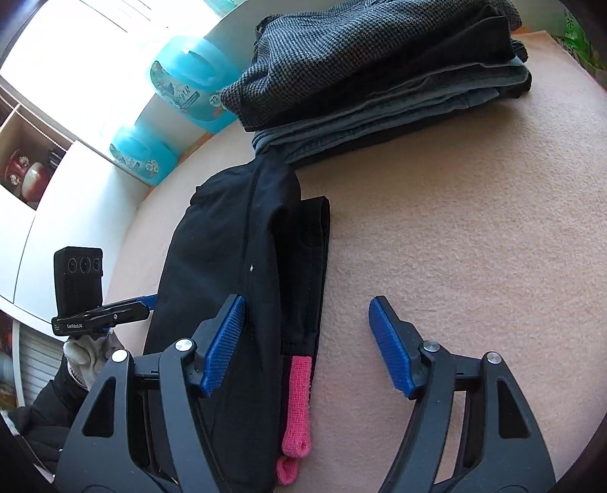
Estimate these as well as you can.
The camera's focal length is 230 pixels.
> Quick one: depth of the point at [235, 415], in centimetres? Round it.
10
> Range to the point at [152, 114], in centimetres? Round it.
45
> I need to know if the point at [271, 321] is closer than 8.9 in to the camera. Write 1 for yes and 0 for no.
1
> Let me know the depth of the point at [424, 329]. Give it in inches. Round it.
4
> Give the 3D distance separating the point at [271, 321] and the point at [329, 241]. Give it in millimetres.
66
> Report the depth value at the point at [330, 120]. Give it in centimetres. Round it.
15
